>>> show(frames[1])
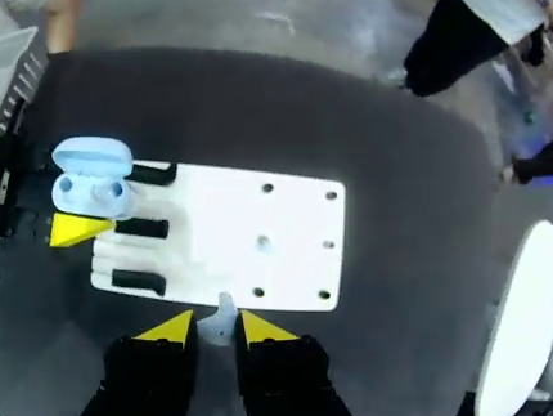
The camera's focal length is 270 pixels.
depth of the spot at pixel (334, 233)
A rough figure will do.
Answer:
325 mm
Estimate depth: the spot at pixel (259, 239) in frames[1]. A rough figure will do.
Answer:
307 mm
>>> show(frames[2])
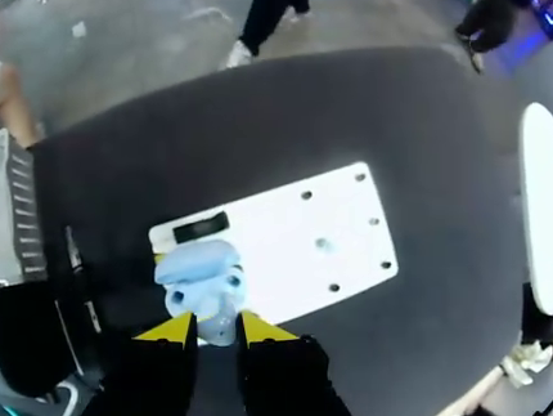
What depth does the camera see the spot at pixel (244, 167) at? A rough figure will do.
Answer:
335 mm
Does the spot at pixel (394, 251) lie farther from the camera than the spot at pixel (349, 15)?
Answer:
No
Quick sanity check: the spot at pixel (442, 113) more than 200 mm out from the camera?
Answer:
Yes
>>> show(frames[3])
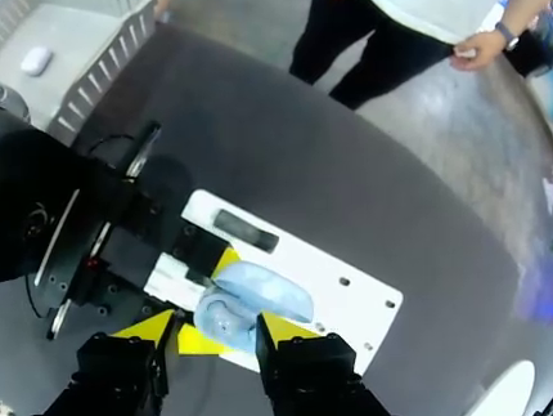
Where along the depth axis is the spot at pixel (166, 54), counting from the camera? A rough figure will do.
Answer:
292 mm
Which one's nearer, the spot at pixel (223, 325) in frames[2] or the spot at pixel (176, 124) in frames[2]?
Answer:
The spot at pixel (223, 325) in frames[2]
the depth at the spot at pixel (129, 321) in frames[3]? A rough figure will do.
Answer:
114 mm
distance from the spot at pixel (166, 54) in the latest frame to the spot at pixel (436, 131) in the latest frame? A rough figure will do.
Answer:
1451 mm
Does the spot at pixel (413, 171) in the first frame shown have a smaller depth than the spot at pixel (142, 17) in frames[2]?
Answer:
Yes
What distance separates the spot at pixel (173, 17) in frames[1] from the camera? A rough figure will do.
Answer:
1137 mm
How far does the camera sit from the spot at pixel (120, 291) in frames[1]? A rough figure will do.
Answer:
266 mm
